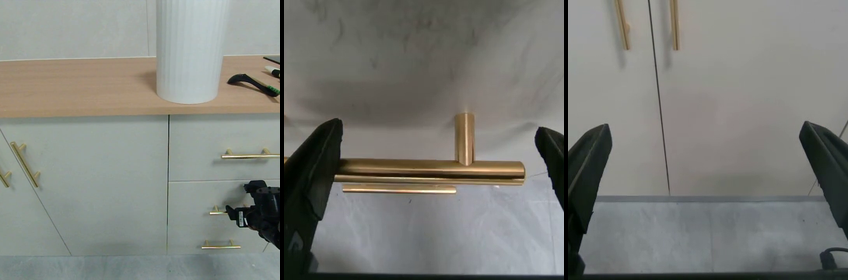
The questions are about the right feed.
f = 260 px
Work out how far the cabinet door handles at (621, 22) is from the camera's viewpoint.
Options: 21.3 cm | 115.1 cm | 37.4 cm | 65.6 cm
37.4 cm
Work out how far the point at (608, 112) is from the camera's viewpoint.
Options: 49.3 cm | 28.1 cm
49.3 cm
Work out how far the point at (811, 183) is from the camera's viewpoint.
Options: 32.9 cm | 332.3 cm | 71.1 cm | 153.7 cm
71.1 cm
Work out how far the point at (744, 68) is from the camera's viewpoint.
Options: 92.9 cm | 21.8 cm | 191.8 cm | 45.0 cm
45.0 cm
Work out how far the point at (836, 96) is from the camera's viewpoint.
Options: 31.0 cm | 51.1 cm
51.1 cm
